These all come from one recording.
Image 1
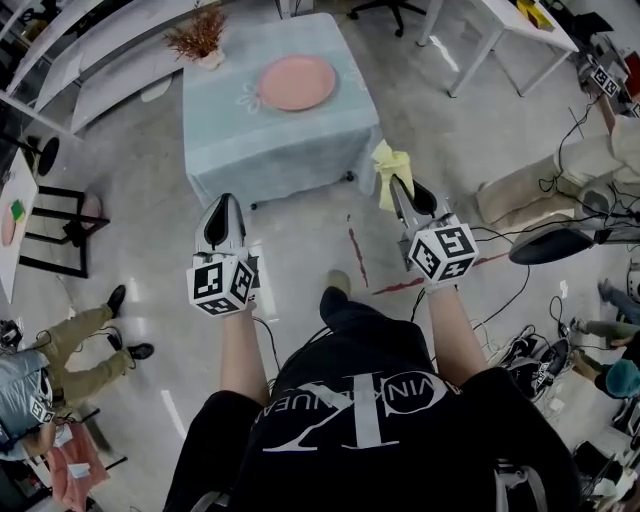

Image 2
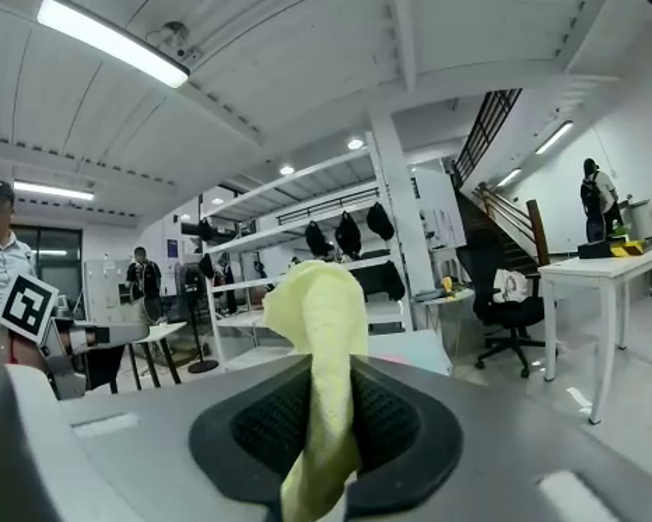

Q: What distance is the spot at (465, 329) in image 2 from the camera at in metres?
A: About 2.21 metres
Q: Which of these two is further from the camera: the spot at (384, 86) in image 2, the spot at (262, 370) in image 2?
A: The spot at (384, 86) in image 2
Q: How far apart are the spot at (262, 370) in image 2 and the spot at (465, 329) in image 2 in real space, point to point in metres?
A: About 2.84 metres
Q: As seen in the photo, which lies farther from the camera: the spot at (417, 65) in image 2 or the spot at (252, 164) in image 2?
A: The spot at (252, 164) in image 2
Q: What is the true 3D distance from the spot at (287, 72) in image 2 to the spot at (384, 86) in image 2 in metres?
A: About 1.05 metres
